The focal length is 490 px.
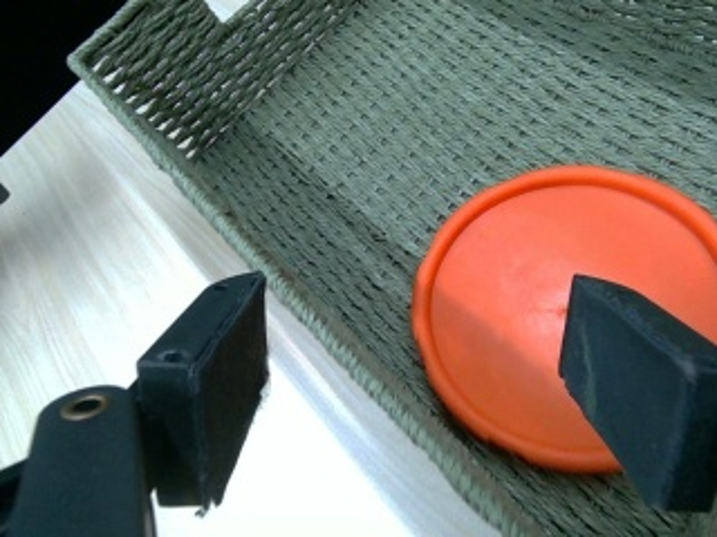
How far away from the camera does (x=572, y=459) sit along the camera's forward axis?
20.5 centimetres

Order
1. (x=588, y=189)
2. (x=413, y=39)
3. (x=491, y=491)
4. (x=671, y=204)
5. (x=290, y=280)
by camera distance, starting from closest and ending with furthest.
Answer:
(x=491, y=491)
(x=290, y=280)
(x=671, y=204)
(x=588, y=189)
(x=413, y=39)

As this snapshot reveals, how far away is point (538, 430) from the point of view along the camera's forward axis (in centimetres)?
21.5

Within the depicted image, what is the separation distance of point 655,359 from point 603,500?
172 millimetres

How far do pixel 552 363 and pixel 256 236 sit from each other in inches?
7.82

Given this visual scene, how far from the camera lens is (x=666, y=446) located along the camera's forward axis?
7.0 centimetres

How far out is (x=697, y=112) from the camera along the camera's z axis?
0.851 feet

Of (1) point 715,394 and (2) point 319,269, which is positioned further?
(2) point 319,269

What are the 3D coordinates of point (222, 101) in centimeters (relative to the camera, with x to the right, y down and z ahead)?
(-10.0, -12.4, 36.2)

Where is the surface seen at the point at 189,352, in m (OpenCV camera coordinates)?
(-0.024, 0.012, 0.070)

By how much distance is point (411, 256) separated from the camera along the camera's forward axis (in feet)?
0.945

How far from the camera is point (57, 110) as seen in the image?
50.3 cm

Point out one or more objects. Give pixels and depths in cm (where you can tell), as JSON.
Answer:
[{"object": "basket floor", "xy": [395, 124], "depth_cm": 32.9}, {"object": "disc", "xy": [563, 278]}]

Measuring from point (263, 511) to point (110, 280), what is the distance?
0.713 feet

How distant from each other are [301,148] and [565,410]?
24.2 cm

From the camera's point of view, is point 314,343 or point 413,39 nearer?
point 314,343

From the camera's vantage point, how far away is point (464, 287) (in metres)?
0.254

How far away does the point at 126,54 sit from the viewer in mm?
301
